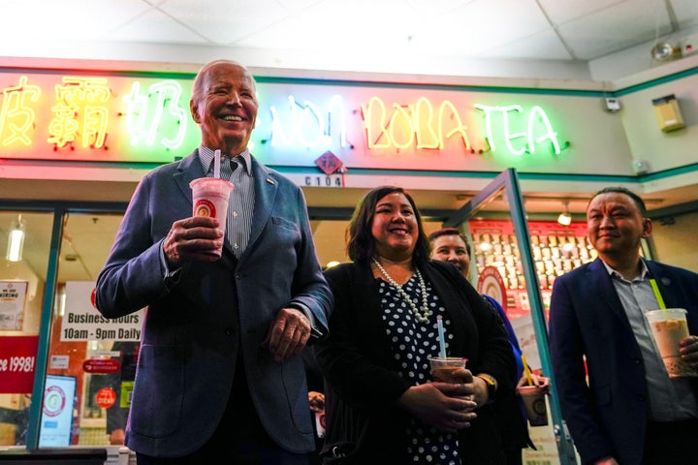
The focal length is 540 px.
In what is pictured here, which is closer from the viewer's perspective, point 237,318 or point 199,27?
point 237,318

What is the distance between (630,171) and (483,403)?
4.05 m

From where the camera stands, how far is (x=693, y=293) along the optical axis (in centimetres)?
234

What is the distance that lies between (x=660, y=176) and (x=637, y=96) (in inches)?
33.0

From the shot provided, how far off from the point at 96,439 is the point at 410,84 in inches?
152

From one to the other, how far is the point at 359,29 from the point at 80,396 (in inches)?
155

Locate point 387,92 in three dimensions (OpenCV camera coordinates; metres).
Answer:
(0.34, -1.26, 4.87)

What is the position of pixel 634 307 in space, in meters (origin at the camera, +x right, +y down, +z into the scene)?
(1.22, 0.32, 2.31)

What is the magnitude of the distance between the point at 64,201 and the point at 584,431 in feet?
13.6

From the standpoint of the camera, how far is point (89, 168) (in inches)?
166

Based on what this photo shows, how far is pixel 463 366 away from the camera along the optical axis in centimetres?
166

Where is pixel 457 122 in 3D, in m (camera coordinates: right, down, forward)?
(0.97, -0.99, 4.86)

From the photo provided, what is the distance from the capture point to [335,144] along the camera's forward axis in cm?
461

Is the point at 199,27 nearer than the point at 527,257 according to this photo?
No

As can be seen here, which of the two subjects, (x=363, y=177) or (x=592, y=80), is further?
(x=592, y=80)

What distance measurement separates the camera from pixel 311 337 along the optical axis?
139 cm

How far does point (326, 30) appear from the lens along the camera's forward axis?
5.10 metres

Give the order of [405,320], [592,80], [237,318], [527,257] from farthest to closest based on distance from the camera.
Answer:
[592,80] > [527,257] > [405,320] > [237,318]

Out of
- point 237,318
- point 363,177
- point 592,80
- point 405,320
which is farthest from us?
point 592,80

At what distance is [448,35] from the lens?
5297 mm

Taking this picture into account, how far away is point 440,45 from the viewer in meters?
5.42

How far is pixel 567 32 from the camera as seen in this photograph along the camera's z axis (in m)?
5.38

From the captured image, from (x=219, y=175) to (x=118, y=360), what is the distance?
3.28m
